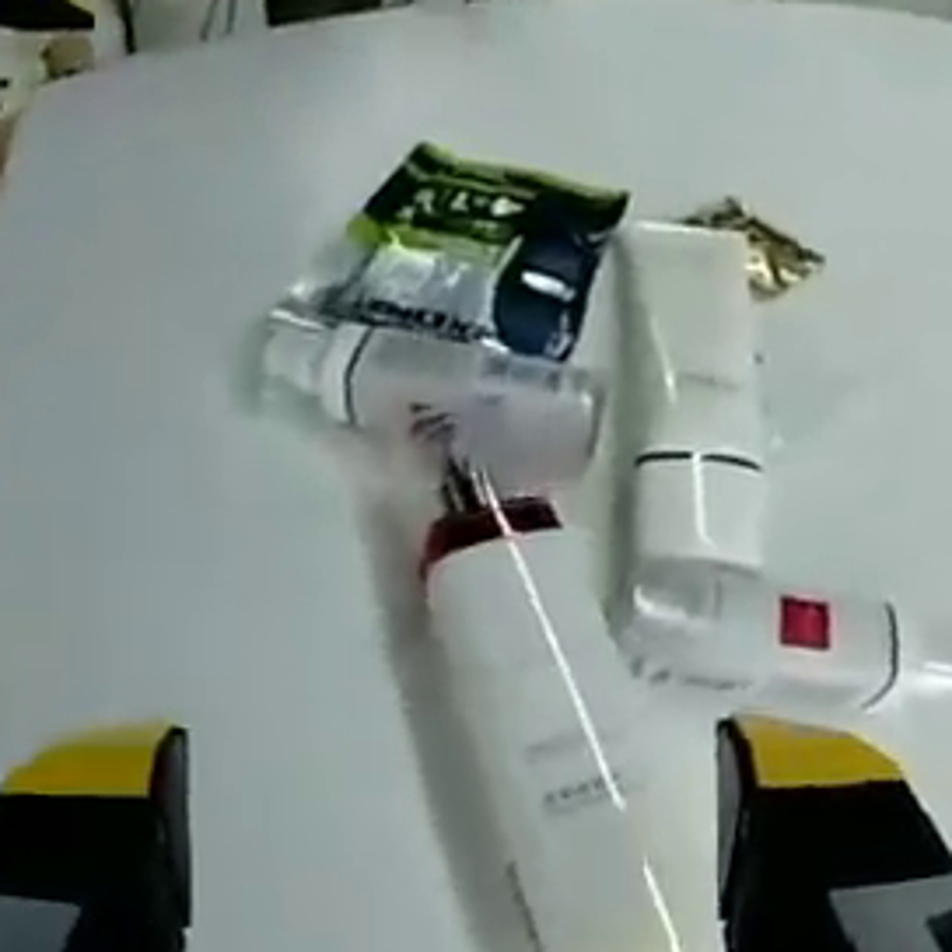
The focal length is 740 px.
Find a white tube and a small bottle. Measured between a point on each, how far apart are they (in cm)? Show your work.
White tube: pixel (694, 474), depth ≈ 21.4 cm
Small bottle: pixel (516, 418), depth ≈ 23.4 cm
Difference in the image plane ≈ 5.5 cm
Depth difference = 23.4 − 21.4 = 2.0 cm
Straight-line distance = √(difference in the image plane² + depth difference²) = √(5.5² + 2.0²) = 5.9 cm
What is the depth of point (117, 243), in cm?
34.3
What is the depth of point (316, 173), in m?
0.382
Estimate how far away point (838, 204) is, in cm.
37.6
